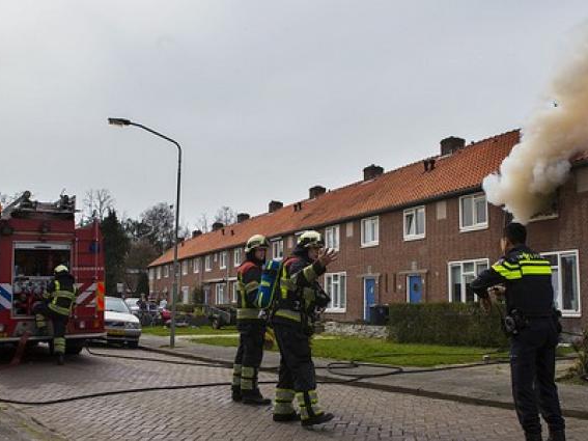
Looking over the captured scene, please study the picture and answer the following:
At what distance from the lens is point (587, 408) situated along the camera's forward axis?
26.4 ft

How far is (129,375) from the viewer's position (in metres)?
11.7

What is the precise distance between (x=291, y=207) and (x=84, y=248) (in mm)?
30827

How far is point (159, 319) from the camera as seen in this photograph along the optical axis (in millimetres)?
30811

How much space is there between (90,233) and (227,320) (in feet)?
50.3

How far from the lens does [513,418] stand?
25.9ft

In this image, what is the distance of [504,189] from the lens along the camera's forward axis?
19.6 m

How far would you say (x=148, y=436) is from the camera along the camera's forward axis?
666 centimetres

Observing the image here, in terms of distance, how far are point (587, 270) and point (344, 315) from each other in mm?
13706

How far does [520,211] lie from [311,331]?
14.2 metres

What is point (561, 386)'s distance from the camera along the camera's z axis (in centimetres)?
998

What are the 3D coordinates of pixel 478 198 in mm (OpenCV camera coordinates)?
(6118, -721, 22784)

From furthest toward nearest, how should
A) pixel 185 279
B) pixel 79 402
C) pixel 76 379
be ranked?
pixel 185 279
pixel 76 379
pixel 79 402

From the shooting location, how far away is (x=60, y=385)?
10198mm

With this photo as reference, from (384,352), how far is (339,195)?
72.8 ft

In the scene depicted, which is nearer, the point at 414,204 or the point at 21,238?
the point at 21,238

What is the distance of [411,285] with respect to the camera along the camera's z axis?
1021 inches

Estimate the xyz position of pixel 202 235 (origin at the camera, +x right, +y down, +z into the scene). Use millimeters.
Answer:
(-8047, 1283, 60926)

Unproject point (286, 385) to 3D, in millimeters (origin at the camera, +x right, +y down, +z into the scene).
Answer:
(-77, 1774, 7419)

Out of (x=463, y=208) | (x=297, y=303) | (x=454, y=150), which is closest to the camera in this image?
(x=297, y=303)

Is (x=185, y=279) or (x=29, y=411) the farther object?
(x=185, y=279)

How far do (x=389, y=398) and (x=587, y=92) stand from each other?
12.3m

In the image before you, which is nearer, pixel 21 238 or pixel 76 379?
pixel 76 379
